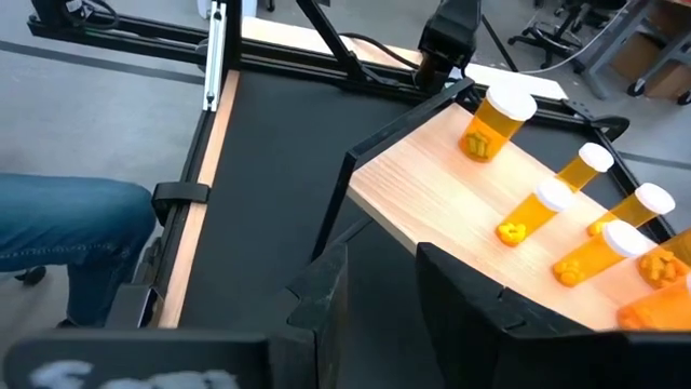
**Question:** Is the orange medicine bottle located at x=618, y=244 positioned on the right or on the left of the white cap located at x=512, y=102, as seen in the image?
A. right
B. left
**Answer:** A

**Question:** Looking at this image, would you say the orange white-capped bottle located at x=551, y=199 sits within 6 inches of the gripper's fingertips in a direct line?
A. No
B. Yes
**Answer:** A

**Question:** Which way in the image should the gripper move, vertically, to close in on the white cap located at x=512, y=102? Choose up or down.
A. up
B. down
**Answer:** A

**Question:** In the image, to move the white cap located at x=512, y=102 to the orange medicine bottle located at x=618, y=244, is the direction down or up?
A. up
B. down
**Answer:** B

